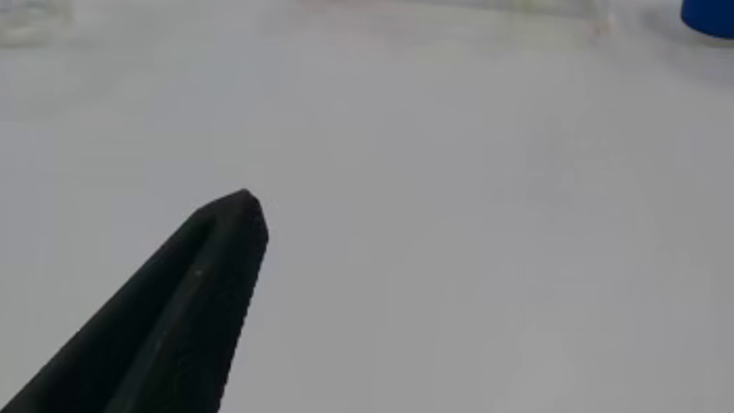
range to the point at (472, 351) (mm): 278
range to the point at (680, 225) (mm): 334
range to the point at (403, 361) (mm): 275
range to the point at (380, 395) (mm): 263
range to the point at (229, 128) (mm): 405
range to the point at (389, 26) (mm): 505
